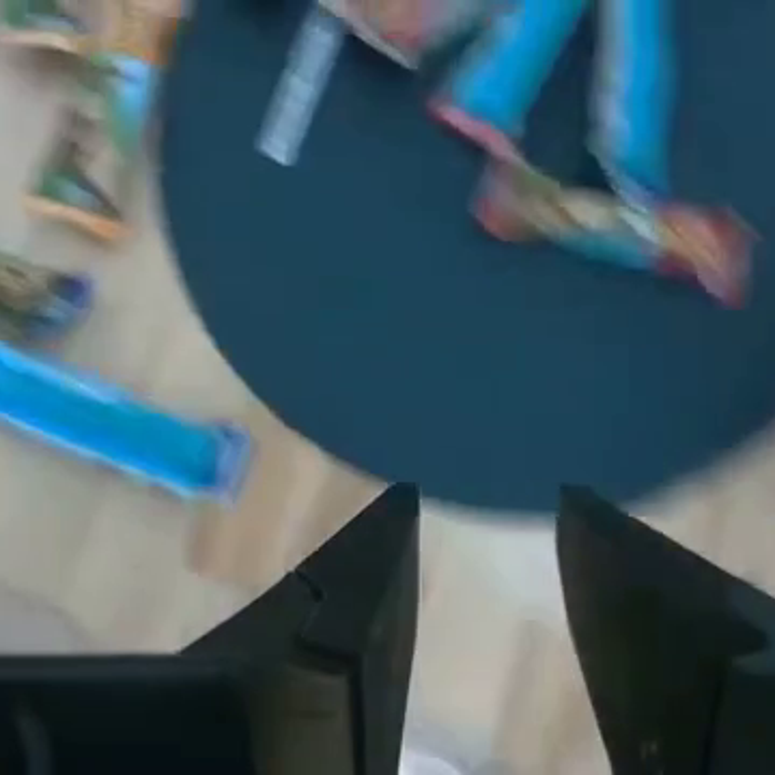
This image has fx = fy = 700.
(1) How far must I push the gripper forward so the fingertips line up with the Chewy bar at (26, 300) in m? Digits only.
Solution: 0.198
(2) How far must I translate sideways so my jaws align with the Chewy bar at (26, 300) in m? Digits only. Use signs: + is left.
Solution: 0.182
